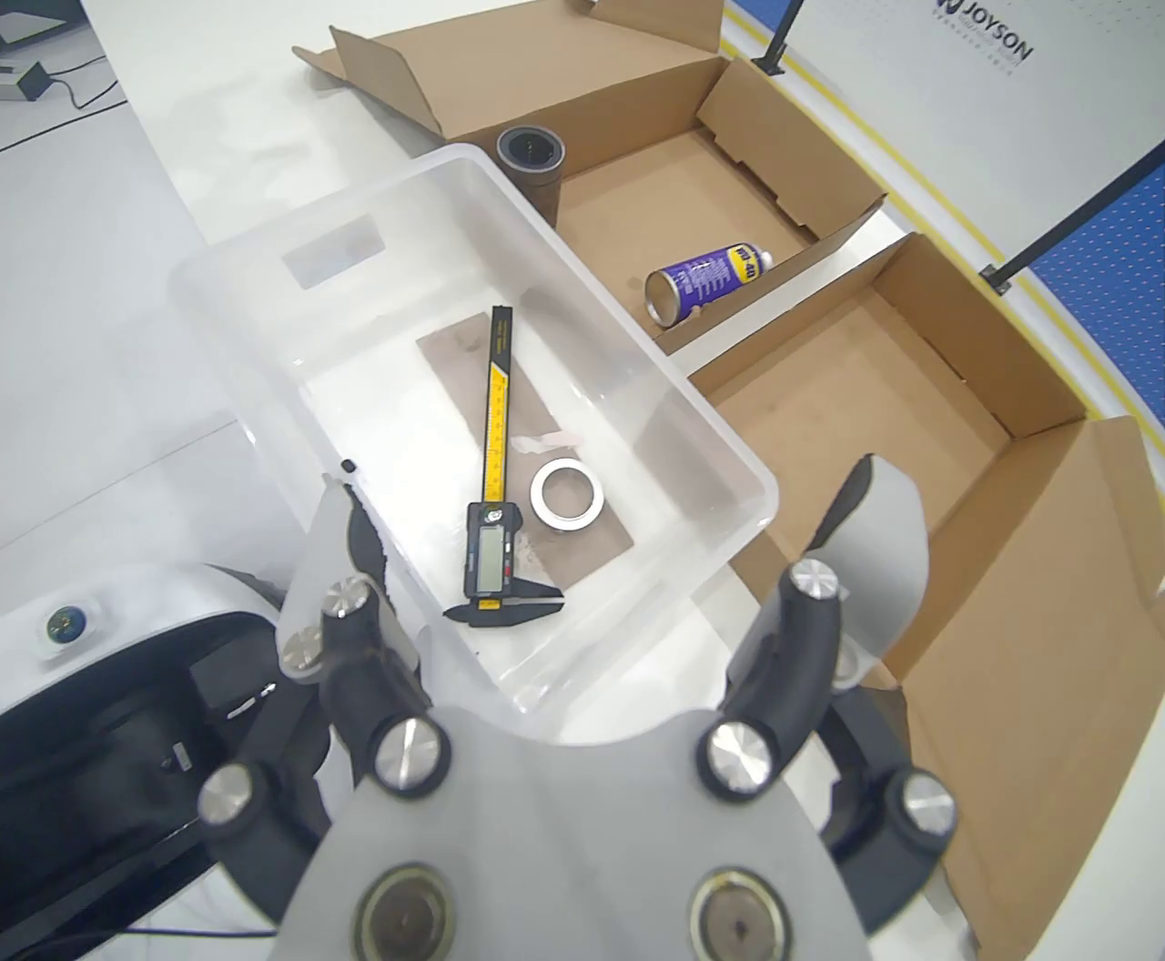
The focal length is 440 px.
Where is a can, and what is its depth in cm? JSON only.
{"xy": [673, 291], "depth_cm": 32.9}
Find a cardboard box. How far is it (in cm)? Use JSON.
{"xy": [1029, 665], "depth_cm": 27.6}
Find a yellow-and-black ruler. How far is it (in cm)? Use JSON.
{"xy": [499, 599], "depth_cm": 26.9}
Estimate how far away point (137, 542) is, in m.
0.895
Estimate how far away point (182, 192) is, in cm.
34.0
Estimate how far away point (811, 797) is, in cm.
26.8
